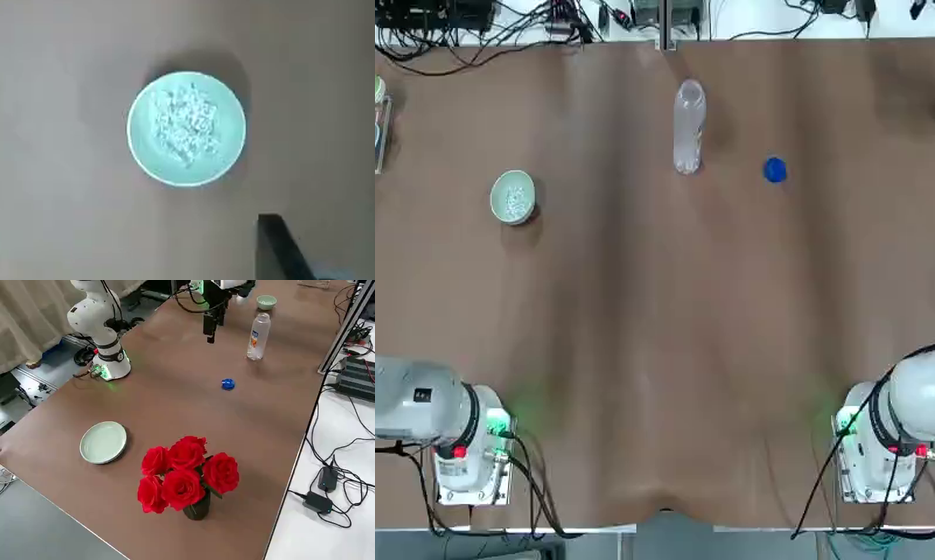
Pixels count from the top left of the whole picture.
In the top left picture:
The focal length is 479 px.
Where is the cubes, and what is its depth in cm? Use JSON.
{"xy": [187, 123], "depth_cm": 57.6}
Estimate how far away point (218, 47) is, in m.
0.580
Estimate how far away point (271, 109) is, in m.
0.590
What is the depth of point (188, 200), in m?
0.605
